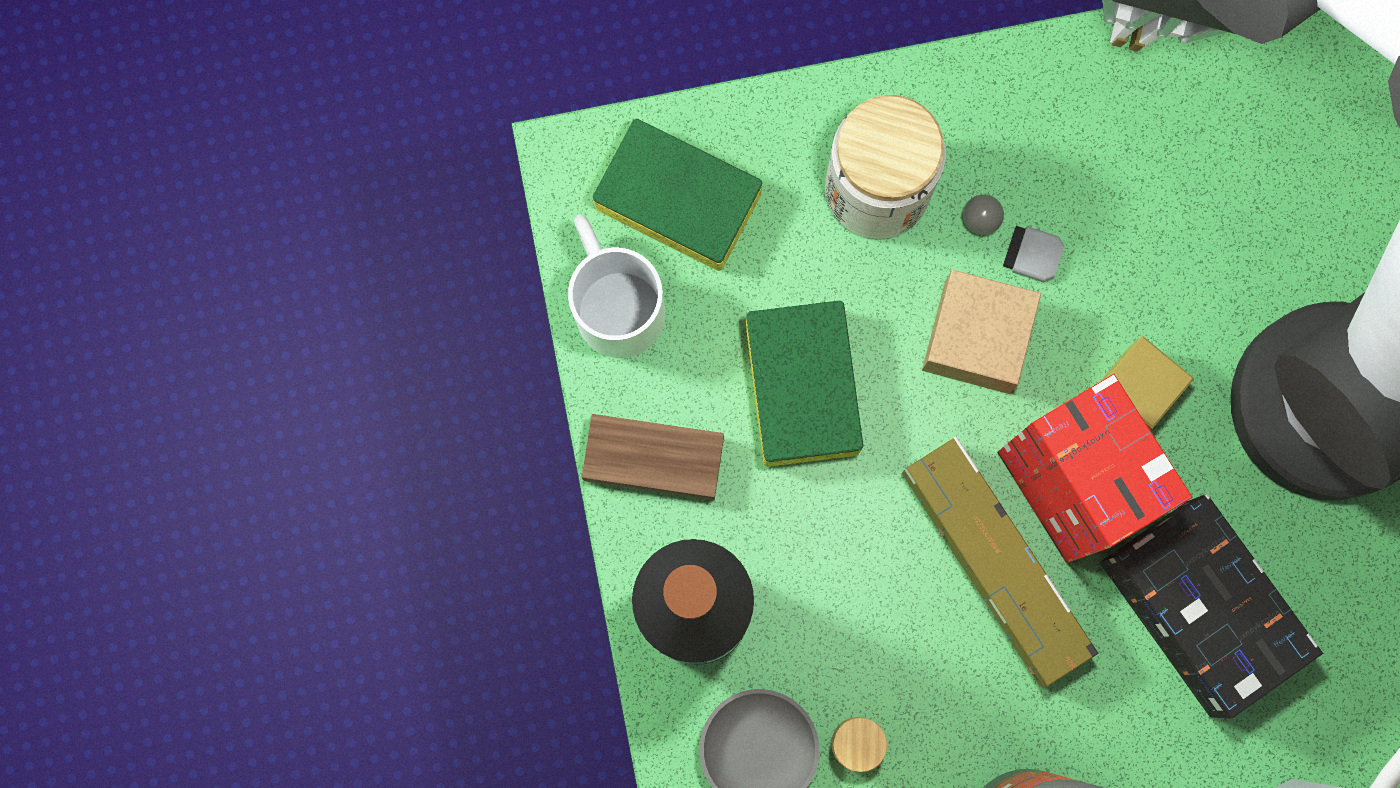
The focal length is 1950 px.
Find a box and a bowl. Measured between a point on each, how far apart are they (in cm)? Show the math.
Box: pixel (1211, 608), depth ≈ 133.0 cm
Bowl: pixel (759, 742), depth ≈ 137.8 cm
Gap across the image ≈ 32.3 cm
Depth gap = 137.8 − 133.0 = 4.8 cm
Distance = √(gap across the image² + depth gap²) = √(32.3² + 4.8²) = 32.7 cm
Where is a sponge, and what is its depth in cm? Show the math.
Pixel: (804, 383)
Edges: (794, 306), (814, 460)
Apparent size = √((814 − 794)² + (460 − 306)²) = 155 px
Actual size ≈ 11.1 cm
Depth = focal length × actual size ÷ apparent size = 1950 × 11.1 ÷ 155 = 139.6 cm
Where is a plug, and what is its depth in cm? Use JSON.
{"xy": [1034, 253], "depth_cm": 142.2}
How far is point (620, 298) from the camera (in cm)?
142.6
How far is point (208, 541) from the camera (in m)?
2.252
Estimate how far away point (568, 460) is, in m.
2.262
